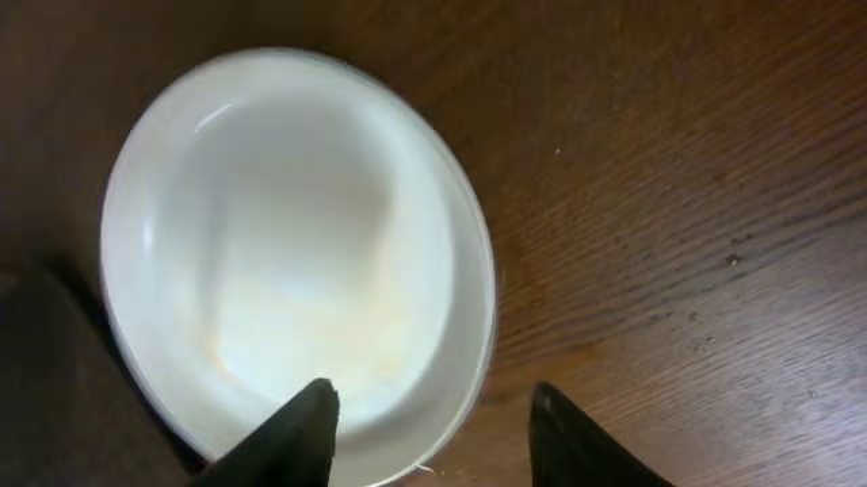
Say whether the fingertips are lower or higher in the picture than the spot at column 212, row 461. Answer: higher
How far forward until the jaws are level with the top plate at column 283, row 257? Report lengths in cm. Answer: 11.8
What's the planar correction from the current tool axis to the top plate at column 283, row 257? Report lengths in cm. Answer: left: 7.1, then down: 2.4
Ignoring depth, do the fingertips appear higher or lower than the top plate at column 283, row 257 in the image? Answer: lower
